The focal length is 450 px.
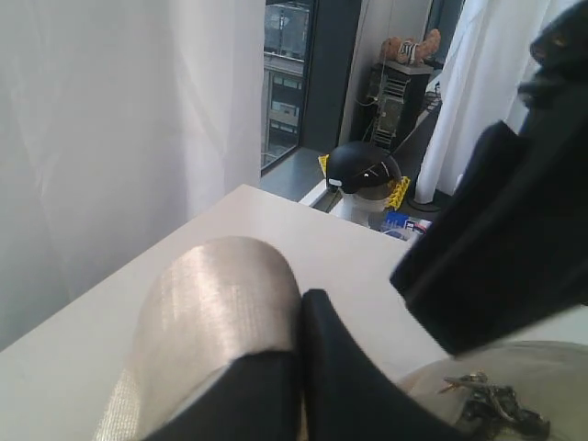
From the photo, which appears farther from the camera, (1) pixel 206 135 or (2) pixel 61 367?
(1) pixel 206 135

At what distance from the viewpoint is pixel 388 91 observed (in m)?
3.61

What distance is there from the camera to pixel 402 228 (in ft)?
10.70

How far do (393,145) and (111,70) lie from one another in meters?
3.42

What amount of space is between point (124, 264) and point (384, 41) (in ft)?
11.09

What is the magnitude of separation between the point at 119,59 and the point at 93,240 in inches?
9.35

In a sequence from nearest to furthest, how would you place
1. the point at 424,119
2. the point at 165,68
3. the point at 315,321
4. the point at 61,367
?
the point at 315,321, the point at 61,367, the point at 165,68, the point at 424,119

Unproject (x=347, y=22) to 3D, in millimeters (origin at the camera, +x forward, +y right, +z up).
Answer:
(3145, 379, 1227)

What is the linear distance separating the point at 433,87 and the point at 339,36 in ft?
3.63

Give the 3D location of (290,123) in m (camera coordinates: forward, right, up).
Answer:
(3.621, -0.017, 0.612)

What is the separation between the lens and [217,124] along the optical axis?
75.8cm

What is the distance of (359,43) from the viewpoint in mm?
3277

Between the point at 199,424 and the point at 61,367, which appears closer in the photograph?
the point at 199,424

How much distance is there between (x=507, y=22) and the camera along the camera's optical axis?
281.7cm

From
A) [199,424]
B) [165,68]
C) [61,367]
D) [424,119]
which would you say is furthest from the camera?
[424,119]

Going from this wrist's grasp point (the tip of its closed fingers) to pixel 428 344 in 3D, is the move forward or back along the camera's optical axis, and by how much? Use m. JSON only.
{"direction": "forward", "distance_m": 0.414}

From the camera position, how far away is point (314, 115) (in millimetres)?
3522

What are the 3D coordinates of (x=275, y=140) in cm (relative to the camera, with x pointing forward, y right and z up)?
(374.8, -14.8, 49.6)

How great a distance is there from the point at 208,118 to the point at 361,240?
0.32m

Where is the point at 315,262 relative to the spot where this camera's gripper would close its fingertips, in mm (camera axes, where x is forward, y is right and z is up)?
(548, 32, -61)

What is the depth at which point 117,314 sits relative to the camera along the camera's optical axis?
54.9cm

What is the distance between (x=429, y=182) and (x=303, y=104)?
1.14m

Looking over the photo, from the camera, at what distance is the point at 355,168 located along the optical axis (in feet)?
8.67

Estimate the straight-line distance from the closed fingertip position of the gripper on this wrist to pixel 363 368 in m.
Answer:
0.04

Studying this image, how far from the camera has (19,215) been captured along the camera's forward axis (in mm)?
504

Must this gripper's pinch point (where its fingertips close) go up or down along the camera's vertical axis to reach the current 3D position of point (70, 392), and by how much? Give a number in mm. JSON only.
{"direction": "down", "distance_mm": 157}

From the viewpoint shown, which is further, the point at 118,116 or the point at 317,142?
the point at 317,142
